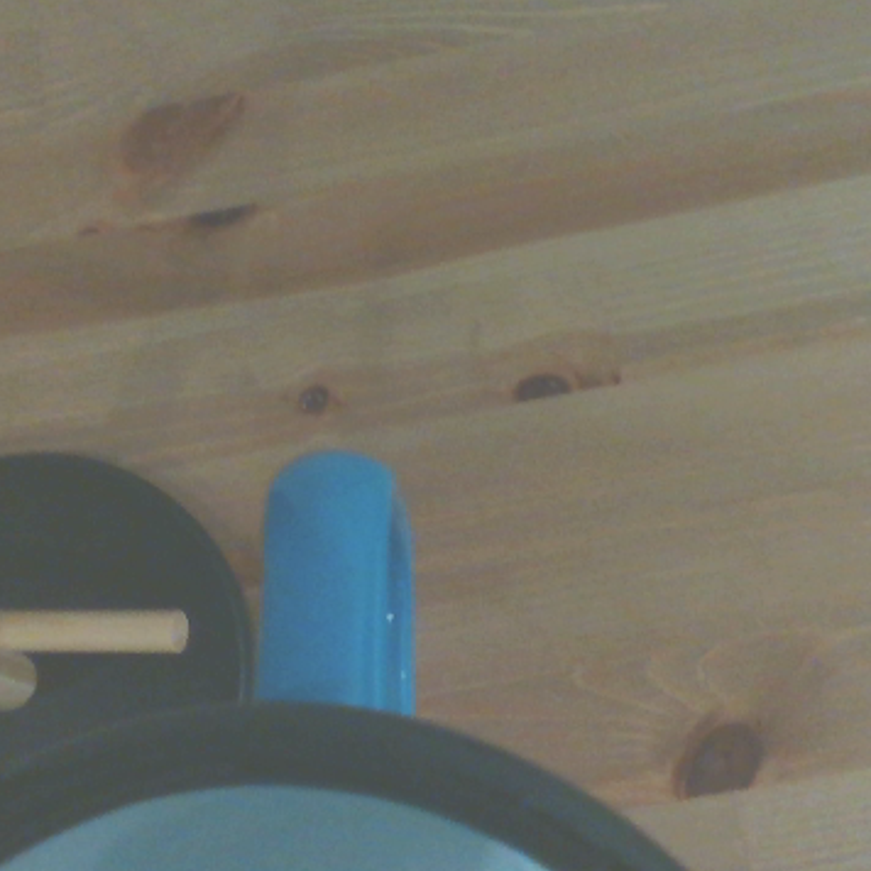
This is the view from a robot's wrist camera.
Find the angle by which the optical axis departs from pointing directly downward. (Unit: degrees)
17°
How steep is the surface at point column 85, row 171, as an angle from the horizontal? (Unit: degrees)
0°
